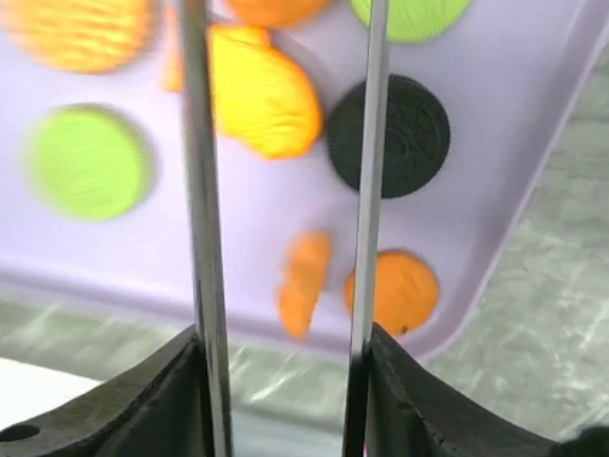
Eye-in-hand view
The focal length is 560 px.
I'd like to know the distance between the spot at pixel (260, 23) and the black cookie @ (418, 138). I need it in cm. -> about 6.9 cm
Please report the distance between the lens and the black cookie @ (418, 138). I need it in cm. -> about 20.8 cm
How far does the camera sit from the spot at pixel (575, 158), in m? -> about 0.229 m
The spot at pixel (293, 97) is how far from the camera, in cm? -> about 20.0 cm
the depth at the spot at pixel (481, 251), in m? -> about 0.240 m
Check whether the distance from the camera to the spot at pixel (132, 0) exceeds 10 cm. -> yes
